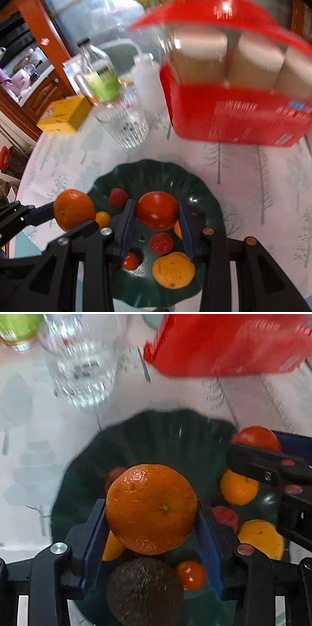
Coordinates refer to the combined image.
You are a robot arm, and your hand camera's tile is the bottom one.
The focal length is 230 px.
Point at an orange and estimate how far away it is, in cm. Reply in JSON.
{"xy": [152, 509], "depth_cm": 10.0}
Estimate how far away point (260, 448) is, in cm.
11.9
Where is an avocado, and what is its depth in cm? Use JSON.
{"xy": [144, 596], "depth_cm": 13.2}
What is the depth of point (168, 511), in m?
0.101
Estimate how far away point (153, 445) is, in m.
0.233
